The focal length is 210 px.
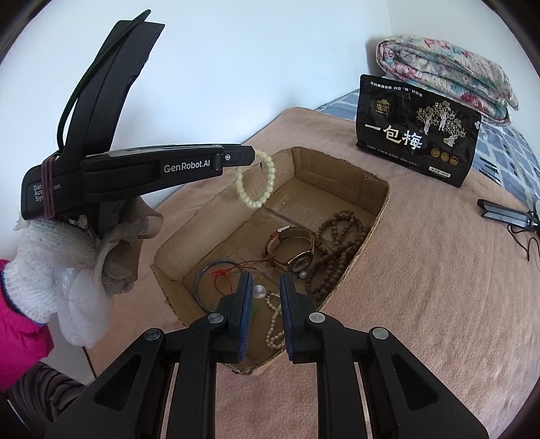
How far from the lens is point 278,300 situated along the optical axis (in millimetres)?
214

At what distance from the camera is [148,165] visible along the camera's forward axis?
0.260 ft

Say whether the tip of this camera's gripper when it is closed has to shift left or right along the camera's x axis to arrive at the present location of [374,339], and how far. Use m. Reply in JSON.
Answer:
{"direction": "right", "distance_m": 0.040}

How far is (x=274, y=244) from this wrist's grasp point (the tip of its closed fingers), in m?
0.12

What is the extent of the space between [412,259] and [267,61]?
1.688 feet

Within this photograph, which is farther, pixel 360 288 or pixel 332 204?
pixel 332 204

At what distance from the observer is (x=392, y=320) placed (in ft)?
0.57

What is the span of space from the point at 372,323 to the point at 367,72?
3.446 feet

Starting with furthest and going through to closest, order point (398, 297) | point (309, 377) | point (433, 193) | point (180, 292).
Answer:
1. point (433, 193)
2. point (180, 292)
3. point (398, 297)
4. point (309, 377)

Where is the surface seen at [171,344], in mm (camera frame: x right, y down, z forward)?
(-37, 46, 65)

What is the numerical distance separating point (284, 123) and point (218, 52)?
242mm

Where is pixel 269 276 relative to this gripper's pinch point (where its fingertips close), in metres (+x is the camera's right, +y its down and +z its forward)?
(0.003, 0.024, 0.107)

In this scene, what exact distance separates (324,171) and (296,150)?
52mm

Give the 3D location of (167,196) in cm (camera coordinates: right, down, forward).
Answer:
(-20.7, -6.0, 40.1)

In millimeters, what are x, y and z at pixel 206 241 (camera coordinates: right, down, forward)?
(-78, 22, 264)

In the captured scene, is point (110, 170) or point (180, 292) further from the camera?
point (180, 292)

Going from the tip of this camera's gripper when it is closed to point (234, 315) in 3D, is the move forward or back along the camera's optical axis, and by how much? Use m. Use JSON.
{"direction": "back", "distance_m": 0.049}

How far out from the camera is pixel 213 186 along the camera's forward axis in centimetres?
37.4

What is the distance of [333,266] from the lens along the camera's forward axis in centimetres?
21.0

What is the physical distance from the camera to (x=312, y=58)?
0.47 metres

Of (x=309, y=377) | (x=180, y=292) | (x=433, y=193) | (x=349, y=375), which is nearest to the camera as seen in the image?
(x=349, y=375)

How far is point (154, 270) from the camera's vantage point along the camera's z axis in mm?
202

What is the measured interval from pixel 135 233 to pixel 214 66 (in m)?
0.40

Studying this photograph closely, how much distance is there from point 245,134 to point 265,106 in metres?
0.10

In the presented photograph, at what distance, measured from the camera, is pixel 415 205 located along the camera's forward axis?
0.846ft

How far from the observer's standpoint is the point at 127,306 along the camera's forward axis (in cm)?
24.8
